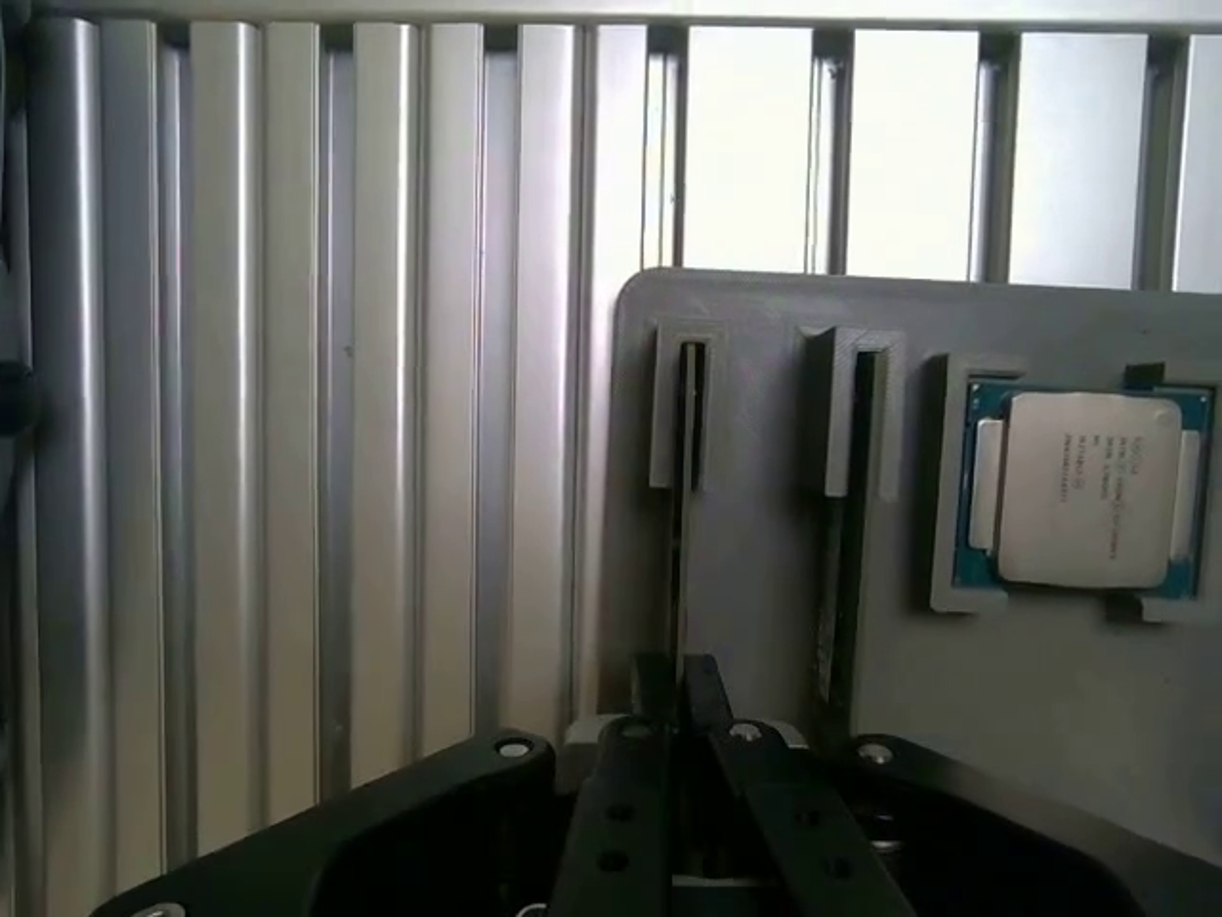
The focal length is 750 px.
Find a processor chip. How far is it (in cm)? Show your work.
Position in the image: (1093, 459)
Edge pixels: (1080, 586), (1096, 394)
Size in pixels = √((1096 - 1080)² + (586 - 394)²) = 193 px
Physical size ≈ 4.2 cm
Depth = focal length · physical size / size in pixels = 750 · 4.2 / 193 = 16.3 cm
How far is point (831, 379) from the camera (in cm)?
15.4
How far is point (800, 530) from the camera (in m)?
0.177
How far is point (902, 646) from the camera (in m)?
0.178
